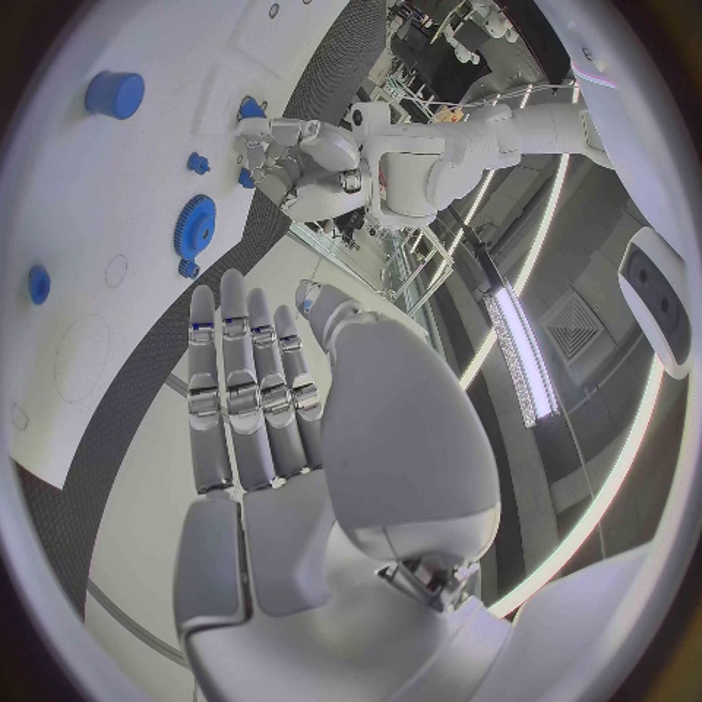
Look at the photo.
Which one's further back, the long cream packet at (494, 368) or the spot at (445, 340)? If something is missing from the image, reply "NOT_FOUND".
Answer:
NOT_FOUND
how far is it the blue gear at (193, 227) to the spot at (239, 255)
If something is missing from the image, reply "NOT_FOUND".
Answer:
0.24 meters
